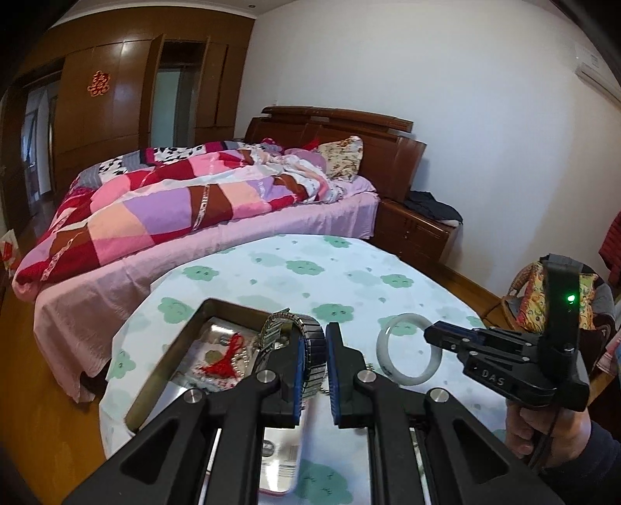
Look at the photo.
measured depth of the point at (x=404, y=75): 1343 mm
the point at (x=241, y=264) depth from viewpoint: 422 mm
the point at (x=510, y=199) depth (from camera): 1191 mm
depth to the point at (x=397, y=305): 396 mm
